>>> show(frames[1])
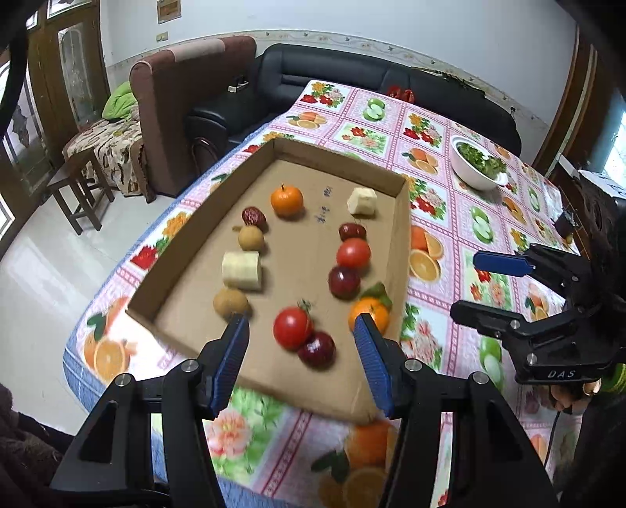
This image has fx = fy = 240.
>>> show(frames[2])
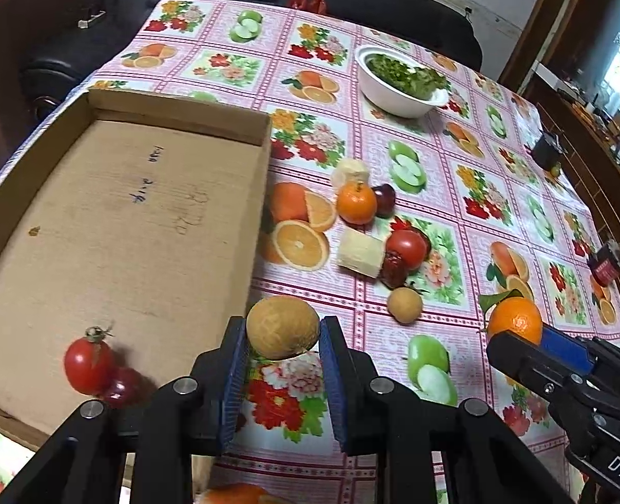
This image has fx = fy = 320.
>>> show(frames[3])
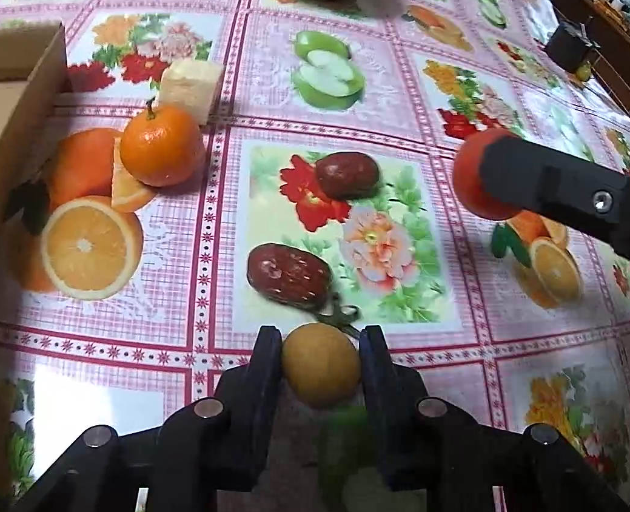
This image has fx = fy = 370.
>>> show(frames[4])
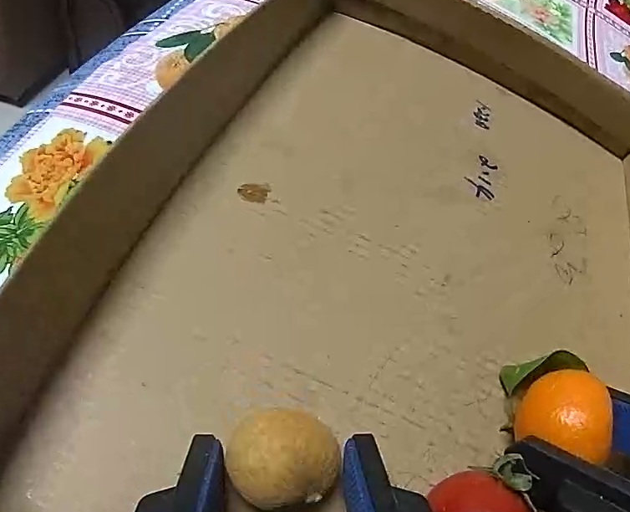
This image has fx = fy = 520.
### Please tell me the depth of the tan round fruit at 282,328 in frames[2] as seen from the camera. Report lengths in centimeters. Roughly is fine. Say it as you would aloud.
eleven centimetres

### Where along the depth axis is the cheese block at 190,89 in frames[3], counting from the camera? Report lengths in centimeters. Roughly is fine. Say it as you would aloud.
fifteen centimetres

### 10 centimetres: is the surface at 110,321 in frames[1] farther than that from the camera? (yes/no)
yes

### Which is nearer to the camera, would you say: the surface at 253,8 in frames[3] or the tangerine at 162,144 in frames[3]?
the tangerine at 162,144 in frames[3]

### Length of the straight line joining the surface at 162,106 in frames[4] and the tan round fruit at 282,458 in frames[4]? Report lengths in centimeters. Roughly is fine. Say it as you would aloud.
eleven centimetres

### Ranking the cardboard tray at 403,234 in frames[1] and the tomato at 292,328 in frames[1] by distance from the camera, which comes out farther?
the cardboard tray

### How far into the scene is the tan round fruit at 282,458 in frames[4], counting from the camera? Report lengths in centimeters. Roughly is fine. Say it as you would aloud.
ten centimetres

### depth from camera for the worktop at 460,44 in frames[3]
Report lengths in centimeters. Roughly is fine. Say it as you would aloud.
thirty centimetres

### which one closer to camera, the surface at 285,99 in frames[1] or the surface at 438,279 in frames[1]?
the surface at 438,279 in frames[1]

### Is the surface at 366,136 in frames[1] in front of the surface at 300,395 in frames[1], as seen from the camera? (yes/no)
no

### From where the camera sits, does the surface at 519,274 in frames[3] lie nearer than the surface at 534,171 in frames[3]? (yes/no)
no

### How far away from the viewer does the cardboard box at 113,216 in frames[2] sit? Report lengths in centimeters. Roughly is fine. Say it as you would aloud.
twenty-one centimetres

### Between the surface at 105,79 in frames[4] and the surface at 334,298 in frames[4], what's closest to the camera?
the surface at 334,298 in frames[4]

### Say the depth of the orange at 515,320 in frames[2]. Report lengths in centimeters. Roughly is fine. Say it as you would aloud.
thirteen centimetres

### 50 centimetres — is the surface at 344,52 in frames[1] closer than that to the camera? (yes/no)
no

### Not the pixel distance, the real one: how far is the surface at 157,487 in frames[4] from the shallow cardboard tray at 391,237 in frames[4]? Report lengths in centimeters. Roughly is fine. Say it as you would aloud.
twelve centimetres

